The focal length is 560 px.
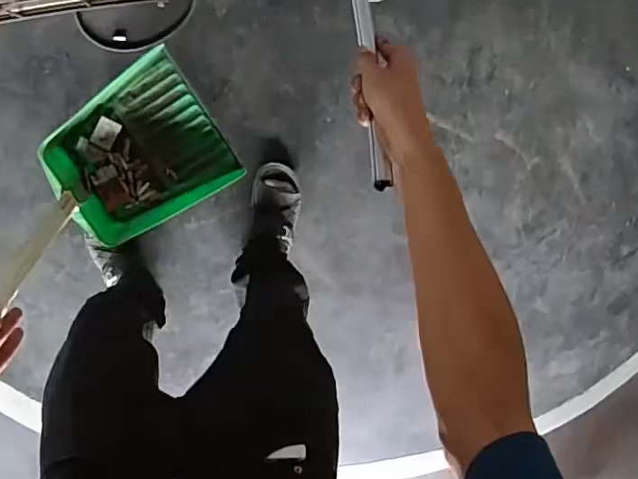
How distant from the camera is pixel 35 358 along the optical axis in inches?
51.90

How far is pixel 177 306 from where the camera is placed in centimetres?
131.3

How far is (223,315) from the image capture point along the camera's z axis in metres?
1.442

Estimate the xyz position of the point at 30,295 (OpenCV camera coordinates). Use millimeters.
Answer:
(-714, 146, 1260)

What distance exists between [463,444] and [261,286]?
732 mm

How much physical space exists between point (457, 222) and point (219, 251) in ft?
3.213

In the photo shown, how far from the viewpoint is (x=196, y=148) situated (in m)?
1.056

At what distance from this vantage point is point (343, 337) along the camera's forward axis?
146.7 centimetres

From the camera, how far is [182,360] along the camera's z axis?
53.36 inches

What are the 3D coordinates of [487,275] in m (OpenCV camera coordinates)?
(0.128, 0.027, 0.407)

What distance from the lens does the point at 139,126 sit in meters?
1.032

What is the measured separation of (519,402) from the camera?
1.197 ft

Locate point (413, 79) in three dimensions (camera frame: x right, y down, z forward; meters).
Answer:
(0.092, -0.145, 0.501)

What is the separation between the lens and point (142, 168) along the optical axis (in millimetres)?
1054

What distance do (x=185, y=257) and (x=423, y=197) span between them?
94.2 cm
